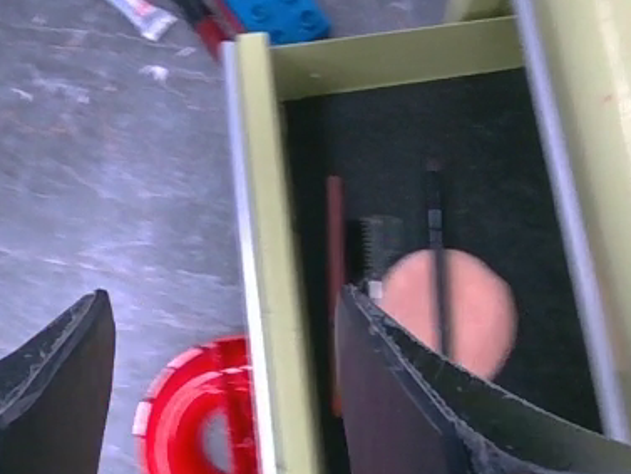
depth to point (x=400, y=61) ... 31.6 centimeters.
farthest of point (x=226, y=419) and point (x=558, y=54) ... Point (x=226, y=419).
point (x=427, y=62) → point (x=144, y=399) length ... 20.1 centimeters.
